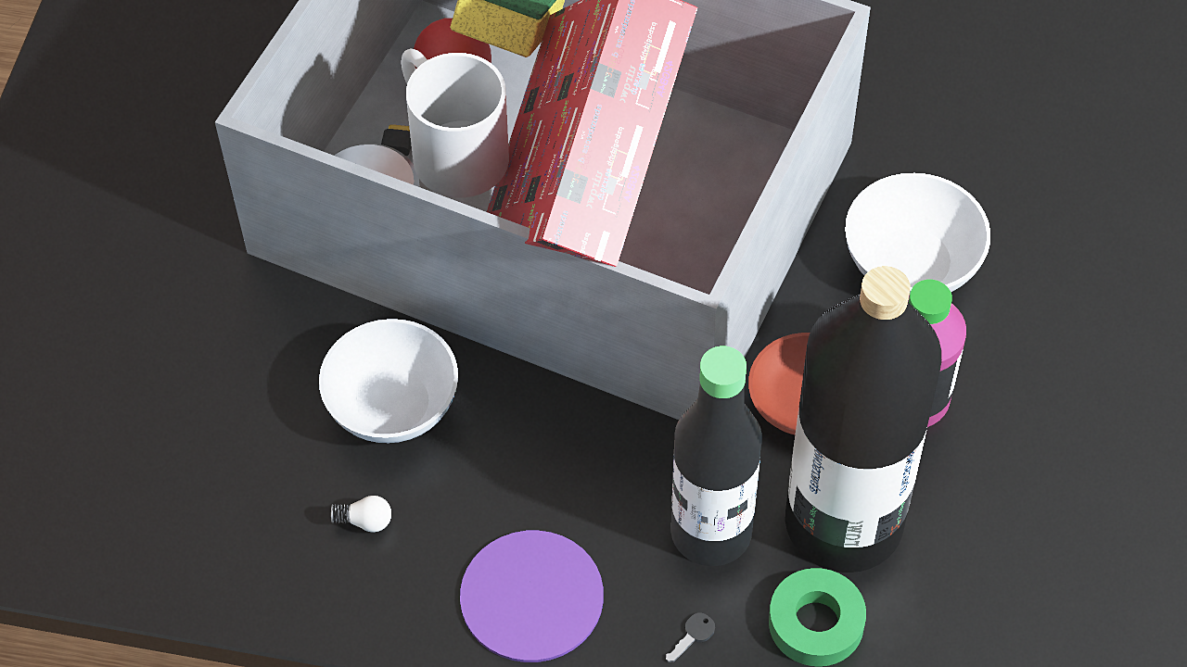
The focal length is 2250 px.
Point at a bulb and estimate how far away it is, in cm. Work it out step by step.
Pixel: (363, 513)
Opposite edges: (331, 513), (390, 513)
Size in pixels = 390 - 331 = 59 px
Real size ~ 4.4 cm
Depth = focal length * real size / size in pixels = 2250 * 4.4 / 59 = 167.8 cm
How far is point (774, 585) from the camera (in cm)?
163.7
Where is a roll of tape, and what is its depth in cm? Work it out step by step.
Pixel: (828, 595)
Opposite edges: (769, 609), (863, 625)
Size in pixels = sqrt((863 - 769)**2 + (625 - 609)**2) = 95 px
Real size ~ 6.7 cm
Depth = focal length * real size / size in pixels = 2250 * 6.7 / 95 = 158.7 cm
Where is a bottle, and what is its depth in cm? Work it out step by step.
Pixel: (716, 465)
Opposite edges: (673, 454), (759, 458)
Size in pixels = sqrt((759 - 673)**2 + (458 - 454)**2) = 86 px
Real size ~ 5.9 cm
Depth = focal length * real size / size in pixels = 2250 * 5.9 / 86 = 154.4 cm
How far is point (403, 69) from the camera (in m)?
1.708
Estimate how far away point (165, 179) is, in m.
1.841
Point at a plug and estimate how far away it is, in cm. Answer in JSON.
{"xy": [398, 138], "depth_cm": 184.2}
